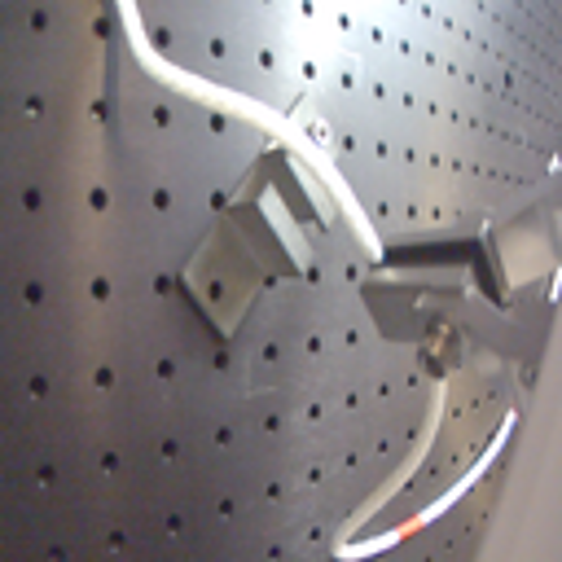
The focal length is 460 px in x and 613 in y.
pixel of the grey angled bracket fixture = x=252, y=248
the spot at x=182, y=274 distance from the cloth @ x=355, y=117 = no cloth in view
